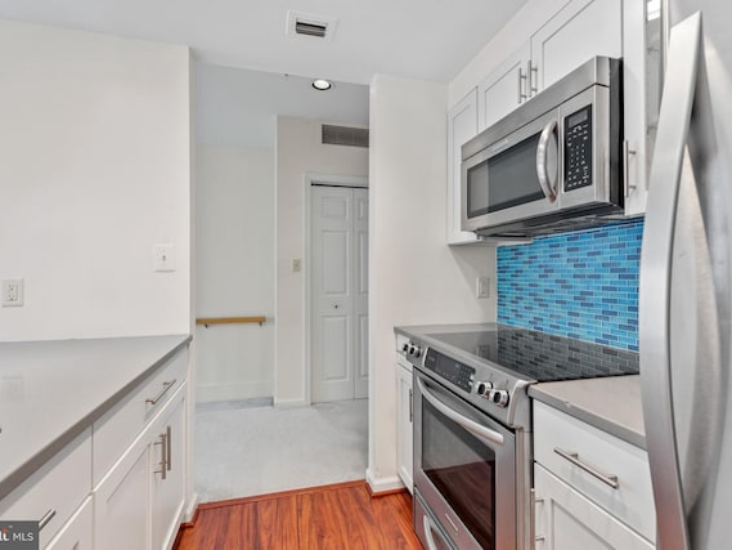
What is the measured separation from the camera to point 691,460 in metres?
0.46

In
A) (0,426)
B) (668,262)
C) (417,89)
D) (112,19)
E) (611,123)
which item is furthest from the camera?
(417,89)

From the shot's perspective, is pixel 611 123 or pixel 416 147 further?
pixel 416 147

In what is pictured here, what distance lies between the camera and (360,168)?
3537mm

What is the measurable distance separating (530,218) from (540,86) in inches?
19.9

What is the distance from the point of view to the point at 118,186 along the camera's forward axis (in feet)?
5.76

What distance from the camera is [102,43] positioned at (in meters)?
1.74

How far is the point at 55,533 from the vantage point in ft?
2.32

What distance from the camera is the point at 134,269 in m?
1.77

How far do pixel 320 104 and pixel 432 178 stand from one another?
1388 mm

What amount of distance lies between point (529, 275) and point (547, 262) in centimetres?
14

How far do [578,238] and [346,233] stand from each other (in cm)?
219

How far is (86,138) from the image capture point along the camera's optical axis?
1.72 meters

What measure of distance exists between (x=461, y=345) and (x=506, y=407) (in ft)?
1.51

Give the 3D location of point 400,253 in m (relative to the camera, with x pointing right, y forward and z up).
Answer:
(0.19, 2.10, 0.12)

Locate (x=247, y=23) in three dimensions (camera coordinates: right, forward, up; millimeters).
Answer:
(-524, 1676, 1107)

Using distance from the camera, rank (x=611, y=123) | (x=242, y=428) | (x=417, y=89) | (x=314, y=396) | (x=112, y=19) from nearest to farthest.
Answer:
(x=611, y=123) < (x=112, y=19) < (x=417, y=89) < (x=242, y=428) < (x=314, y=396)

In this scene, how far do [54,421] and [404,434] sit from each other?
1.58 m

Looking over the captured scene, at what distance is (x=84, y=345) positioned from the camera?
1.55m

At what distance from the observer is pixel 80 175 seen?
1.71m

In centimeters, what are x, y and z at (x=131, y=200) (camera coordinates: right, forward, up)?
(-110, 177, 35)

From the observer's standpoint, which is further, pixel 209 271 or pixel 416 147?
pixel 209 271

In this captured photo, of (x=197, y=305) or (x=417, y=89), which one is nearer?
(x=417, y=89)
